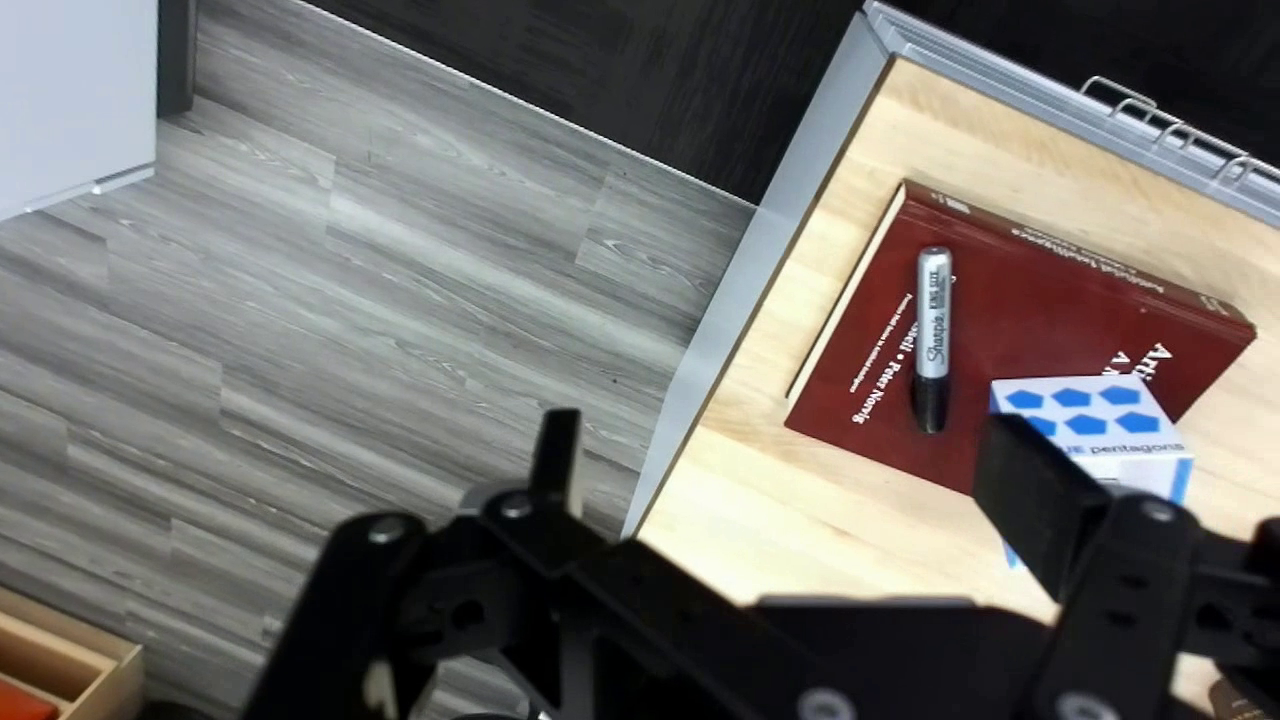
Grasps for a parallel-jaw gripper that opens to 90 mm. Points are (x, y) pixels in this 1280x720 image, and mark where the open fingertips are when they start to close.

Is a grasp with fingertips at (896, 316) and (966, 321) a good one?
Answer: Yes

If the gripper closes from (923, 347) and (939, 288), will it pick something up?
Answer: No

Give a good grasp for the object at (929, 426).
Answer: [[899, 340], [962, 337]]

